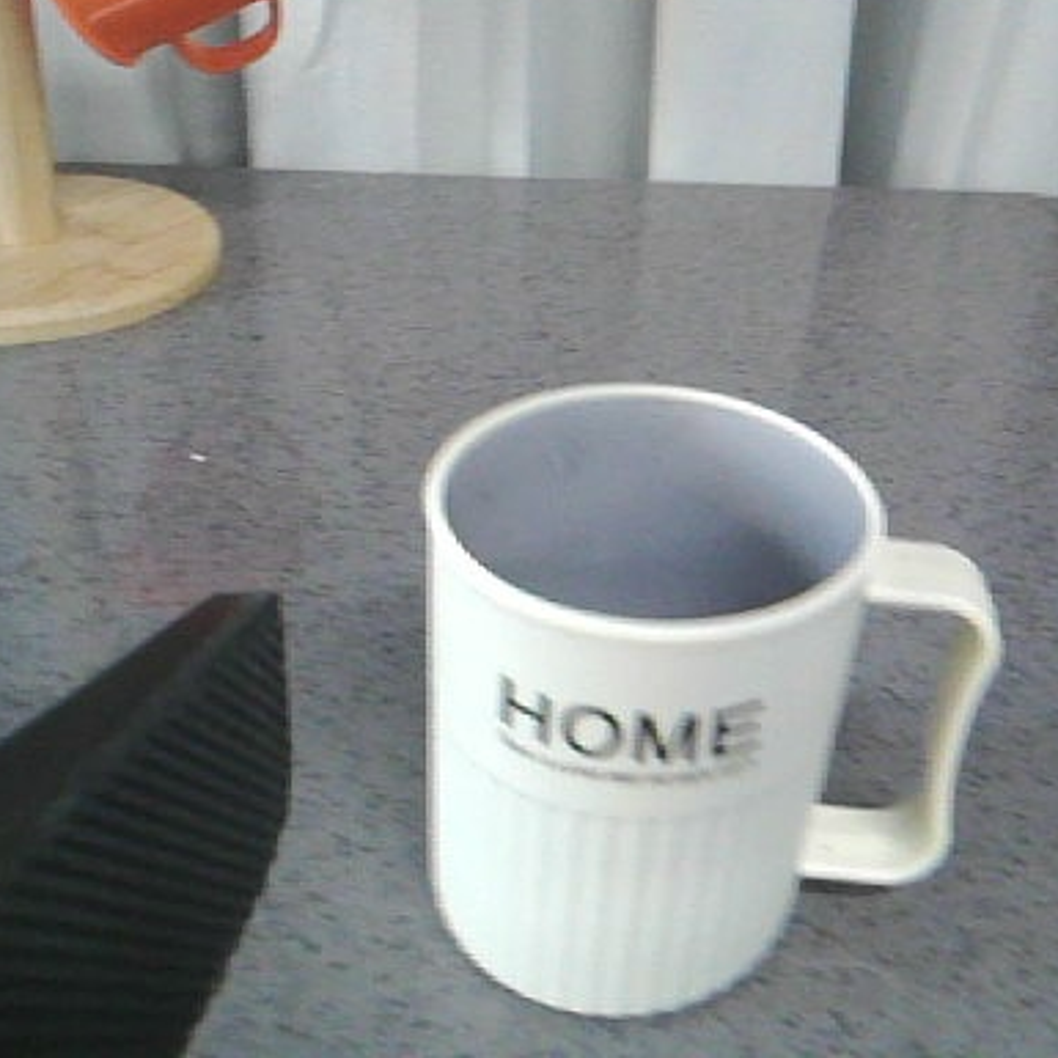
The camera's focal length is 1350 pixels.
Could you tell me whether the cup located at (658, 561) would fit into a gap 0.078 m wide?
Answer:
No.
